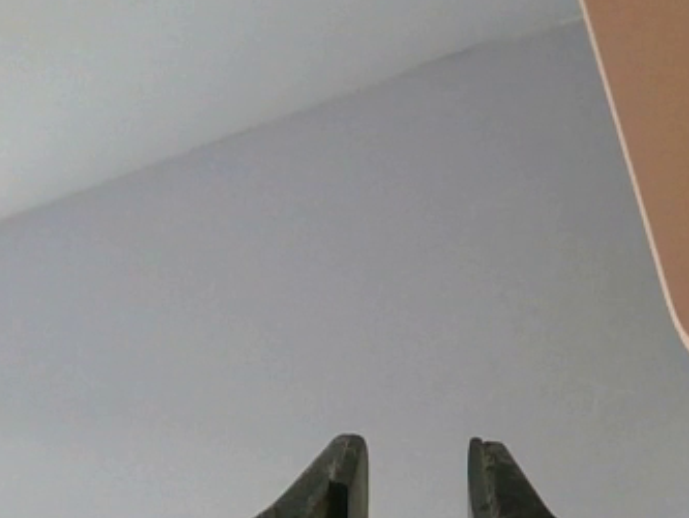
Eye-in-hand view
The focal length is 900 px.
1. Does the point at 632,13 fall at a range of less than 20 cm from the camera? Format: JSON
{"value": false}
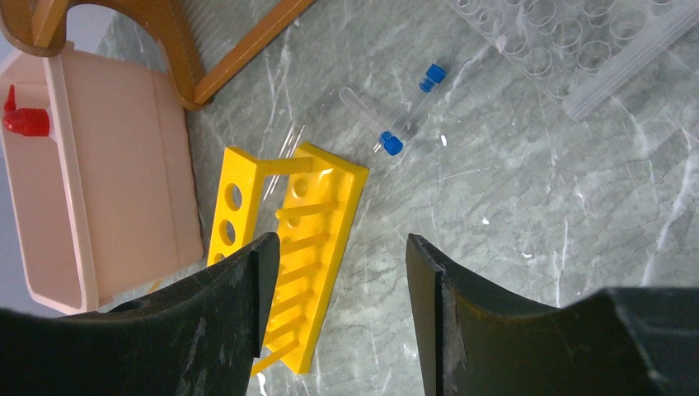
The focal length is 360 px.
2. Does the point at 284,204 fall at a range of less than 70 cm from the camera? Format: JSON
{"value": true}
